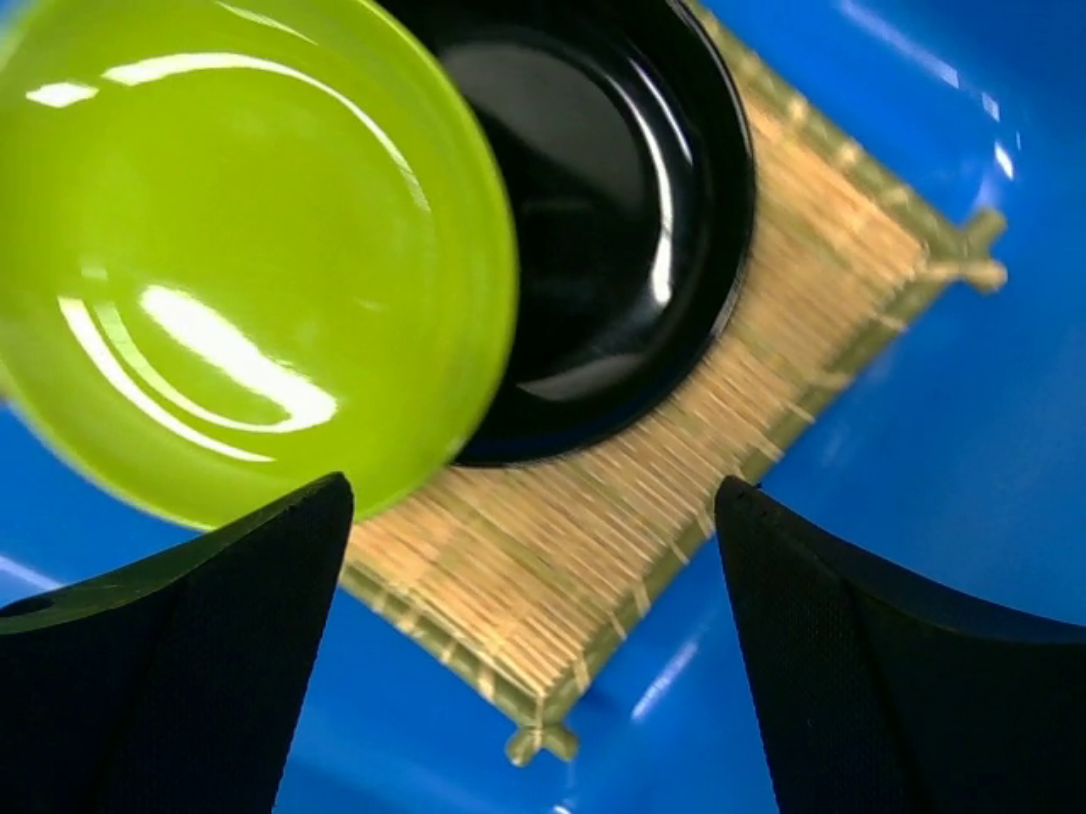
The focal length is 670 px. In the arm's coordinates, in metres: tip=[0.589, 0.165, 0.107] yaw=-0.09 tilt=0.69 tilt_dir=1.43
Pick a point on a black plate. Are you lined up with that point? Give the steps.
Black plate: pixel (604, 100)
Where the gripper would land if it went straight down: (533, 426)
Offset right in the picture ≈ 0.022 m
Offset up in the picture ≈ 0.098 m
Picture right, in the arm's axes = (cos(yaw), sin(yaw)) = (cos(-0.09), sin(-0.09)) = (0.996, -0.090)
Picture up, in the arm's axes = (-sin(yaw), cos(yaw)) = (0.090, 0.996)
Move = offset right × picture right + offset up × picture up = 0.022 × (0.996, -0.090) + 0.098 × (0.090, 0.996) = (0.031, 0.096) m
New position = tip + move = (0.589, 0.165) + (0.031, 0.096) = (0.620, 0.261) m
Distance to move = √(0.031² + 0.096²) = 0.101 m
Lined up (within 0.02 m)? 0.101 ≥ 0.02, so no
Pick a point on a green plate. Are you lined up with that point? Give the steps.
Green plate: pixel (258, 263)
Where the gripper would land if it went straight down: (533, 426)
Offset right in the picture ≈ -0.075 m
Offset up in the picture ≈ 0.050 m
Picture right, in the arm's axes = (cos(yaw), sin(yaw)) = (cos(-0.09), sin(-0.09)) = (0.996, -0.090)
Picture up, in the arm's axes = (-sin(yaw), cos(yaw)) = (0.090, 0.996)
Move = offset right × picture right + offset up × picture up = -0.075 × (0.996, -0.090) + 0.050 × (0.090, 0.996) = (-0.070, 0.057) m
New position = tip + move = (0.589, 0.165) + (-0.070, 0.057) = (0.519, 0.222) m
Distance to move = √((-0.070)² + 0.057²) = 0.090 m
Lined up (within 0.02 m)? 0.090 ≥ 0.02, so no
